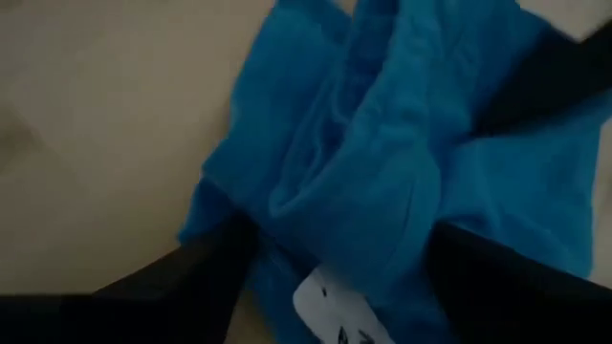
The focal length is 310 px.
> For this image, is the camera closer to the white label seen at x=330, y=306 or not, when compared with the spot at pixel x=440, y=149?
Yep.
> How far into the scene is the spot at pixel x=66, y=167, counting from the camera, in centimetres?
8.2 cm.
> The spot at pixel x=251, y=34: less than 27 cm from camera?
Yep.
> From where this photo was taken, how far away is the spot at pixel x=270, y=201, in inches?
3.7 in.
